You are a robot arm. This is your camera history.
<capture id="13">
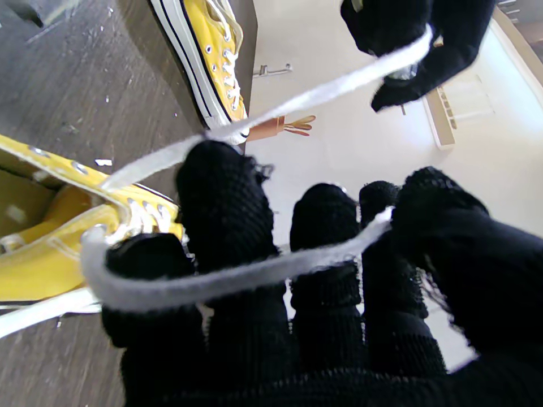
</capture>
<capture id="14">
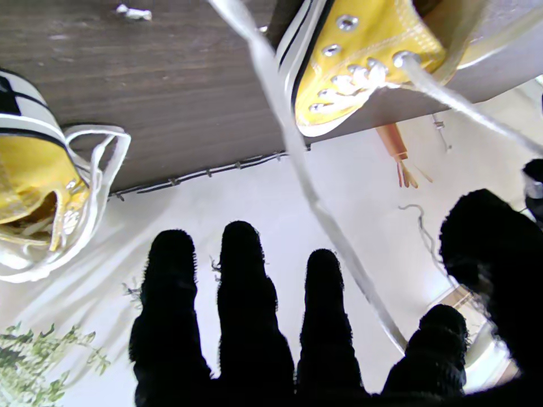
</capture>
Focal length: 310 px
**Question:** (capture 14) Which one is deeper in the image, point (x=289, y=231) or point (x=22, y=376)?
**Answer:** point (x=289, y=231)

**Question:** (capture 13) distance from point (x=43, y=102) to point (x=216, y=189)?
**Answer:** 18.2 cm

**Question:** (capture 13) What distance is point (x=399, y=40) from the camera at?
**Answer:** 15.0 cm

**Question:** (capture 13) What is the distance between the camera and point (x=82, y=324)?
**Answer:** 21.8 cm

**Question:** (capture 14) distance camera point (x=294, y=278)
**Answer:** 46.9 cm

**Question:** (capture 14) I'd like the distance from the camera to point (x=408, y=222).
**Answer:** 52.8 cm

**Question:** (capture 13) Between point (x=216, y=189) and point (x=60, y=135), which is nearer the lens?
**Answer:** point (x=216, y=189)

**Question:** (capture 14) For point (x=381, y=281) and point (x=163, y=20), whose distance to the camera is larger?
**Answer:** point (x=381, y=281)

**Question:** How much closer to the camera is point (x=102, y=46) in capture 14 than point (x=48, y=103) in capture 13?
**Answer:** 5.1 cm

